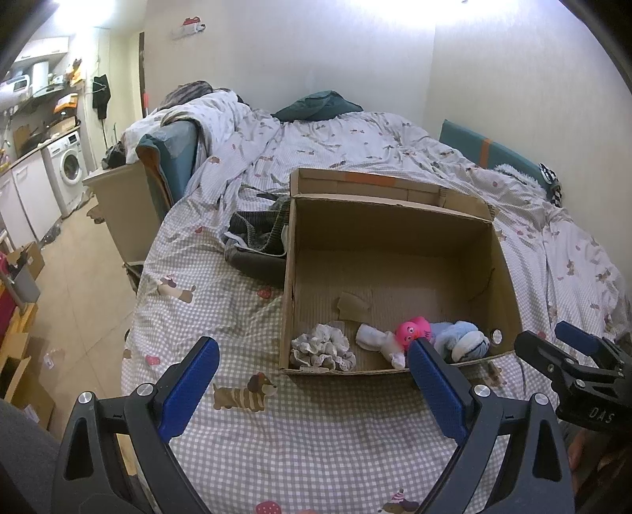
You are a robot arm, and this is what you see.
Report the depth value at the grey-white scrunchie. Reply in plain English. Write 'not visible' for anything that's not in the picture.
The camera is 0.244 m from the grey-white scrunchie.
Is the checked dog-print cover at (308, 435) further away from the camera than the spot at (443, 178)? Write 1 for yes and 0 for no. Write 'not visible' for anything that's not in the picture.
0
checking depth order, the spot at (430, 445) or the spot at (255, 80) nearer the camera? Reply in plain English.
The spot at (430, 445) is closer.
